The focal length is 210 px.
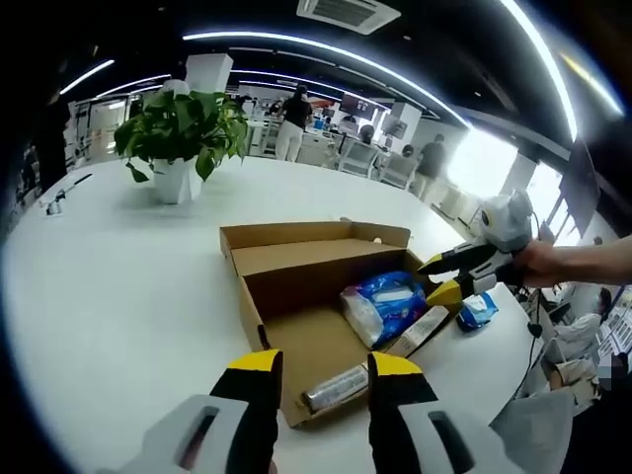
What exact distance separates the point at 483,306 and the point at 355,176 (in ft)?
3.01

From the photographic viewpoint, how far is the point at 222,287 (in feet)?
0.95

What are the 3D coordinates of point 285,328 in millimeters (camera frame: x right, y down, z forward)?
(-53, 99, 265)

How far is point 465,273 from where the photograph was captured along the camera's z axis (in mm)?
225

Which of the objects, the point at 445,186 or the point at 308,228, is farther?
the point at 445,186

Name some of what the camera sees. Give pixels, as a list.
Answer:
- tabletop [118,276]

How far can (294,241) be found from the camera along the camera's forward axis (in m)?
0.40

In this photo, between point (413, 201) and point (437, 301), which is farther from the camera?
point (413, 201)

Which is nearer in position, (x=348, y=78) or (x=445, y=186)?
(x=445, y=186)

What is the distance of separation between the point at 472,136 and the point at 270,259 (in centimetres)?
558.4

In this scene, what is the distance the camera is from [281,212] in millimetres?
521

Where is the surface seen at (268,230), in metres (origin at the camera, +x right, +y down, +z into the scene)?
(-0.102, -0.044, 0.360)

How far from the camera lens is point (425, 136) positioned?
456.9 cm

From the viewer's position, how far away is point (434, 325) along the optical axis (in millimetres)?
257

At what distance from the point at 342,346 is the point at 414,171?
3.09 metres

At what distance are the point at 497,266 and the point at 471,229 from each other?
448.1cm

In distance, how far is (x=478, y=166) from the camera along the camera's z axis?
11.385 feet

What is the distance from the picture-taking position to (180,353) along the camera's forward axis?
0.615 feet
